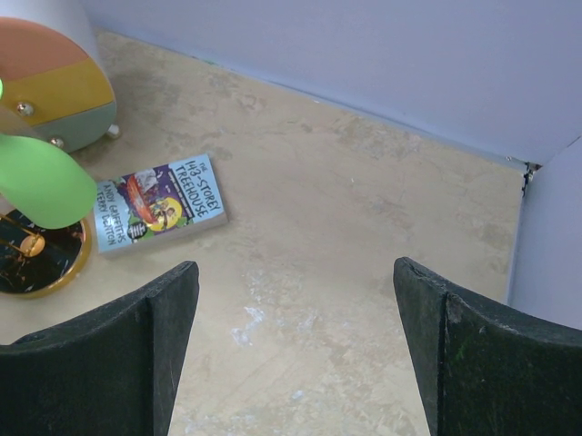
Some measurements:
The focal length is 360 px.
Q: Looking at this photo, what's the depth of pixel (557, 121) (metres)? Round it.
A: 0.58 m, roughly.
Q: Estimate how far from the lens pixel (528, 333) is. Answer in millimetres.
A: I'd say 68 mm.
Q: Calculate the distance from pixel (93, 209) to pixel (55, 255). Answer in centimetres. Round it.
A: About 9 cm apart.
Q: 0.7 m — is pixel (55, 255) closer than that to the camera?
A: yes
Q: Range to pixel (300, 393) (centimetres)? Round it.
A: Its depth is about 49 cm.
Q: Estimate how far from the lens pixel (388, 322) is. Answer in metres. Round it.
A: I'd say 0.53 m.
